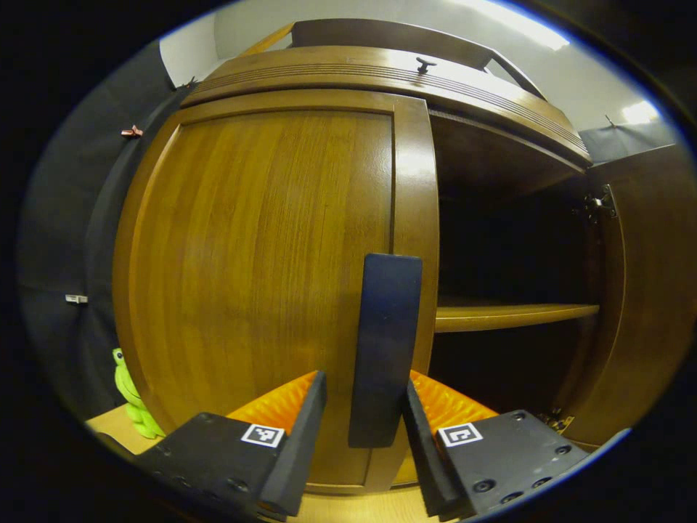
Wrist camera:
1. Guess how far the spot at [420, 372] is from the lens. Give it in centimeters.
Maybe 13.8cm.
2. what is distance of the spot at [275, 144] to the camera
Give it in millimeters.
151mm or so.
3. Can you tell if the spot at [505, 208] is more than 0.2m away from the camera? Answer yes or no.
Yes.
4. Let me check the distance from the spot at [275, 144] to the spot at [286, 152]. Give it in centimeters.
Best guess: 1.4cm.
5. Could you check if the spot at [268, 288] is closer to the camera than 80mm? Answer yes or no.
No.
